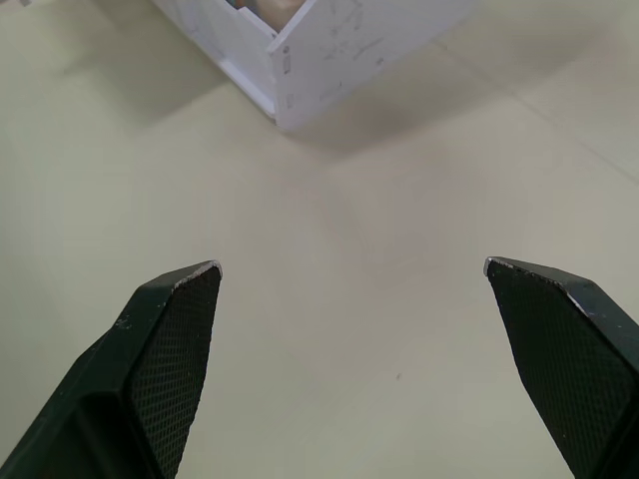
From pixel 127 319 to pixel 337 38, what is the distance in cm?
21.0

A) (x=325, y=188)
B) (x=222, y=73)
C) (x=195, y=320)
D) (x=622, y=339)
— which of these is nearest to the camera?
(x=622, y=339)

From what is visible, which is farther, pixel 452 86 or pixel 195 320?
pixel 452 86

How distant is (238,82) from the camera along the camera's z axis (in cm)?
26.8

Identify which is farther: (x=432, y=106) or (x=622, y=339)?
(x=432, y=106)

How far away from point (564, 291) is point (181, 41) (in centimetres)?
31.9

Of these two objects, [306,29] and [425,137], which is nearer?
[306,29]

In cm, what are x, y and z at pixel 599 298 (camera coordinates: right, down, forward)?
(5.0, 1.2, 6.9)

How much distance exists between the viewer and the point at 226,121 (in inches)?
10.51

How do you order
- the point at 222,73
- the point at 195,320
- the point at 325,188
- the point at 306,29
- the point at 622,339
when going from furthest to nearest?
1. the point at 222,73
2. the point at 325,188
3. the point at 306,29
4. the point at 195,320
5. the point at 622,339

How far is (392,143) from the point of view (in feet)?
0.85

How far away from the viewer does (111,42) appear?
30.0 cm

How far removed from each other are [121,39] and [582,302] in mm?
348

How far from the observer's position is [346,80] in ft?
0.87

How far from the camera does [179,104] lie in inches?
10.76

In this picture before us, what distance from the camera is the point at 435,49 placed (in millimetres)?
295

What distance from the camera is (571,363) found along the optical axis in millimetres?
69

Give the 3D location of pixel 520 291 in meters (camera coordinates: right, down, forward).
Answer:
(0.045, 0.013, 0.087)

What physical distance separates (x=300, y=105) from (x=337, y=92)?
33 mm

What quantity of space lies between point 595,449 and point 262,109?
247 millimetres

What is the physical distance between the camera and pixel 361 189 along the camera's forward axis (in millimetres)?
244

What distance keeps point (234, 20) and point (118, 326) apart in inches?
8.46

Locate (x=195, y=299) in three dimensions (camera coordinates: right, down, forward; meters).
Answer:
(-0.027, 0.014, 0.084)
